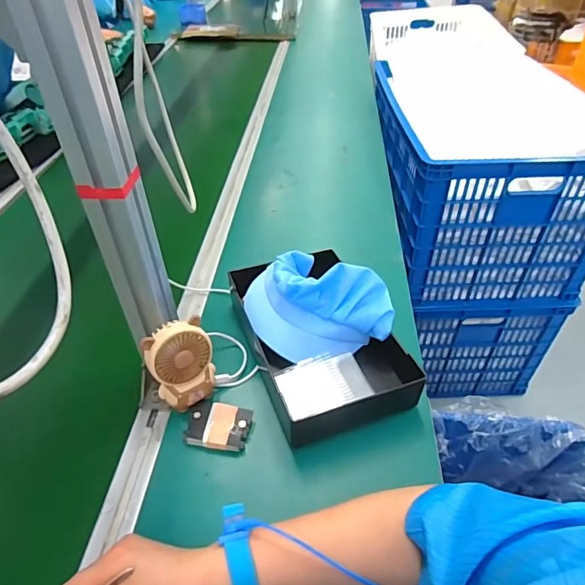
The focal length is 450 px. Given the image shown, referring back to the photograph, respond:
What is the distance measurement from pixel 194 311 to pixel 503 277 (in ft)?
2.862

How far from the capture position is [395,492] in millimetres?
406

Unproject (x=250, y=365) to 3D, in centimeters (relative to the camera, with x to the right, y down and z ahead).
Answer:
(-5.5, 9.5, 58.8)

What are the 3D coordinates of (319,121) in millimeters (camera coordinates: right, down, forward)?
(78, -502, 1328)

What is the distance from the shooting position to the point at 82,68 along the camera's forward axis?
332 millimetres

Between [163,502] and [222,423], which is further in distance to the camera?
[222,423]

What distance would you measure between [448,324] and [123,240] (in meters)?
1.058

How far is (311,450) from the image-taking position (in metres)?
0.507

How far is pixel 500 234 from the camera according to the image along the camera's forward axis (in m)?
1.079

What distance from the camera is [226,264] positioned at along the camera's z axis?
0.771 m

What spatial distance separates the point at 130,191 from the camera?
0.414m

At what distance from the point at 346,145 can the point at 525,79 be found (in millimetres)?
794

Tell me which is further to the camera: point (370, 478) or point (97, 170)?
point (370, 478)

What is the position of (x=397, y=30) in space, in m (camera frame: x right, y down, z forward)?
(0.501, -1.253, 2.160)

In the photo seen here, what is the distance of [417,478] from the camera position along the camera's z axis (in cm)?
49.2

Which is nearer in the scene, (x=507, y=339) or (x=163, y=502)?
(x=163, y=502)

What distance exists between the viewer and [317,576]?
370 millimetres

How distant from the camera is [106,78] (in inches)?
14.25

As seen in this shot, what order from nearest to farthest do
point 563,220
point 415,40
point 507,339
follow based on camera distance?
point 563,220 → point 507,339 → point 415,40

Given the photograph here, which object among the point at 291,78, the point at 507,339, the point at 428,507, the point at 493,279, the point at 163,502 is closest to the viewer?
the point at 428,507

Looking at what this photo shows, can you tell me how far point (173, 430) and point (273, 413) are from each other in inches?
4.60

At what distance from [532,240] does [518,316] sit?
0.263 metres

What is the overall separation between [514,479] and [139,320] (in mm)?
649
